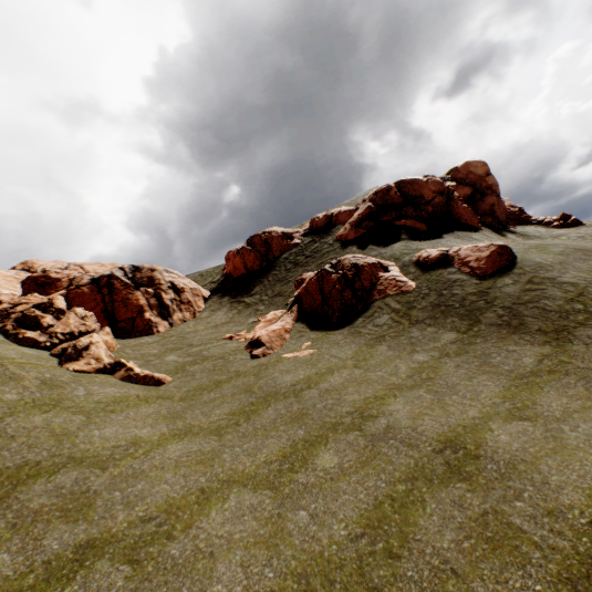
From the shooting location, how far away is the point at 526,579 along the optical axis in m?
5.58

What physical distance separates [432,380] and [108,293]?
2236cm

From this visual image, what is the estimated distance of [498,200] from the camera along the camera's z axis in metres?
34.9

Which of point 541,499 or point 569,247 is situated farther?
point 569,247

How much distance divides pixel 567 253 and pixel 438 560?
1822 cm

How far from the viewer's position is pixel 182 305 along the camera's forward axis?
2778 centimetres

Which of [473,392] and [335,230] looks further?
[335,230]

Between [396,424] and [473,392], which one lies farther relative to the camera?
[473,392]

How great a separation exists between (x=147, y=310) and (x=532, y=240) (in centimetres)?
3047

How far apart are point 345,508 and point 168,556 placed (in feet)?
11.8

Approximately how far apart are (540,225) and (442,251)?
22467 millimetres

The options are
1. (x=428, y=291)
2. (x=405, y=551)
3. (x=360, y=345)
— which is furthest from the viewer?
(x=428, y=291)

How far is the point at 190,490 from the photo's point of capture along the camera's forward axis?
8.60m

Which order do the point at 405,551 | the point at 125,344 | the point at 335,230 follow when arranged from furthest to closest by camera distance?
the point at 335,230
the point at 125,344
the point at 405,551

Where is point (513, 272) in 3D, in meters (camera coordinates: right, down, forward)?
(10.47, -1.12, 16.53)

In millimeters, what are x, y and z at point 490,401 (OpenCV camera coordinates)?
(5802, 3119, 10301)

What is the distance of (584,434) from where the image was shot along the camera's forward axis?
8.24 m

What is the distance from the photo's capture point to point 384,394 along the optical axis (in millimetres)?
11778

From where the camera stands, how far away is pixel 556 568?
5599 millimetres

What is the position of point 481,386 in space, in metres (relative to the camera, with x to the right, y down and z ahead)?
(6.00, 2.92, 11.17)

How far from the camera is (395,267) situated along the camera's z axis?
21.1 metres

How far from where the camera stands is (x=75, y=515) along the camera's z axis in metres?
8.06

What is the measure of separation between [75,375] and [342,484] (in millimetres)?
11966
